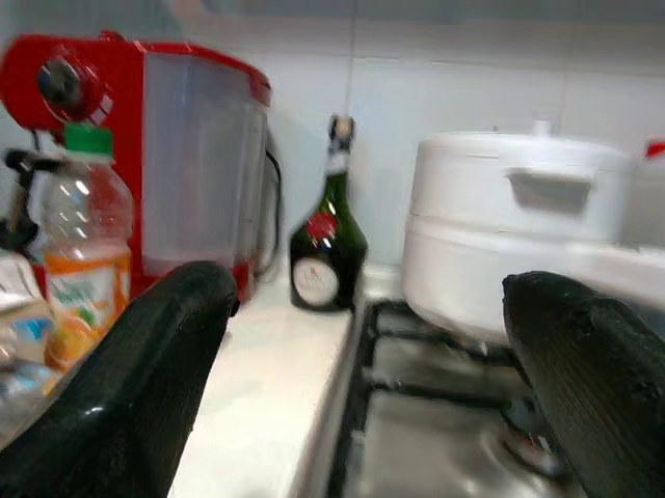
<question>Depth estimate for the spot at 586,461, please. (Unit: centimeters)</question>
<answer>approximately 7.1 cm</answer>
<question>Which object lies further away from the lens, the spot at 577,452 or the spot at 410,57?</question>
<answer>the spot at 410,57</answer>
<question>Depth check: is the spot at 342,81 in front of the spot at 238,192 from the camera's point of view? Return a boolean.</question>
<answer>false</answer>
<question>Distance, the spot at 410,57 to the spot at 586,461 in centimeters?</question>
<answer>approximately 55.2 cm</answer>
<question>How far away from the viewer does the spot at 341,55 sit in centimeters?</question>
<answer>approximately 55.6 cm</answer>
